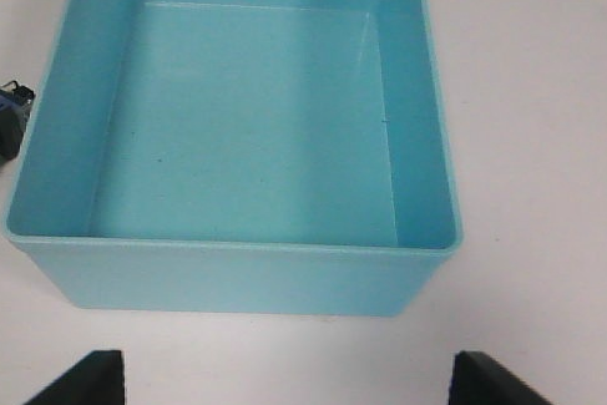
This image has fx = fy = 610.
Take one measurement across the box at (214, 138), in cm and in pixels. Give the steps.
Physical size ~ 23.4 cm
Opposite edges: (28, 138), (445, 138)
Apparent size = 445 - 28 = 417 px
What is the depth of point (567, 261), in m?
0.438
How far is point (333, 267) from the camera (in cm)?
33.2
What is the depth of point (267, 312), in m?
0.398
